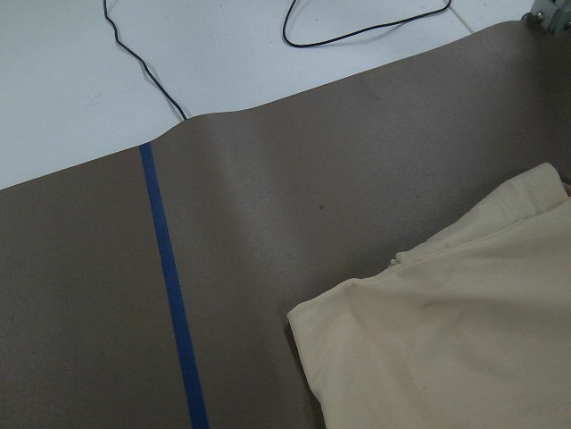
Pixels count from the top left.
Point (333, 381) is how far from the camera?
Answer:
It's roughly 24.9 centimetres from the lens.
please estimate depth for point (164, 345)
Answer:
Estimated at 27.3 centimetres.
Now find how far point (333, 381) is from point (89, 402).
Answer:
My estimate is 15.4 centimetres.
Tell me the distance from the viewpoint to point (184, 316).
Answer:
Estimated at 28.0 centimetres.
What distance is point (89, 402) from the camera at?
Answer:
Around 26.1 centimetres.
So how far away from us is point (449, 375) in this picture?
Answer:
Close to 24.5 centimetres.
